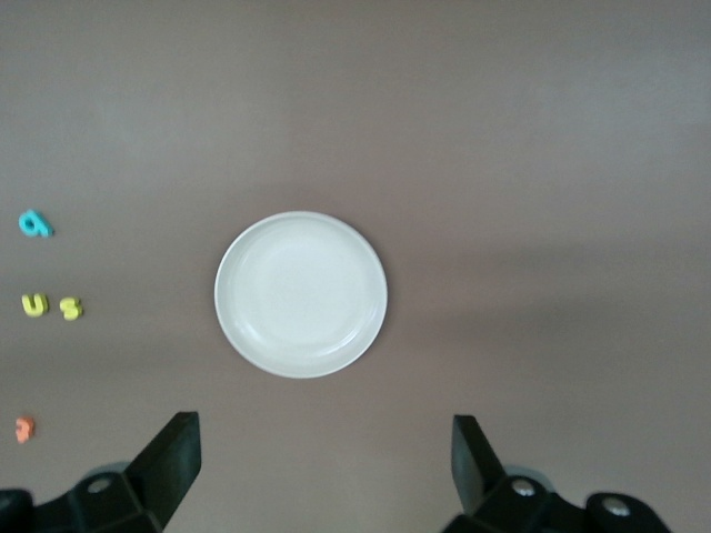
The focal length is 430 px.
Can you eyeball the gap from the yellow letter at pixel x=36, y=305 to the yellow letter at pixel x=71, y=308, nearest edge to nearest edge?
1.9 cm
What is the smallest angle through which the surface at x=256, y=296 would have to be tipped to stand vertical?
83 deg
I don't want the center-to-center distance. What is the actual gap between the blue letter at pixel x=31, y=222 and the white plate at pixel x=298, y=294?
20.1 cm
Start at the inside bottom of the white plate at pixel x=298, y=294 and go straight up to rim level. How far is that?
1.7 cm
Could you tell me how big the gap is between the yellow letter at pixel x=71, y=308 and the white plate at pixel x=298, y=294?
17.2 cm
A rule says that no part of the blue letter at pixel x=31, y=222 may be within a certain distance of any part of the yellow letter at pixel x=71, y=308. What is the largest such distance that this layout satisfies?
7.6 cm
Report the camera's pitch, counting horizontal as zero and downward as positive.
78 deg
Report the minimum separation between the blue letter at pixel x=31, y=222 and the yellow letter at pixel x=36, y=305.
7.0 cm
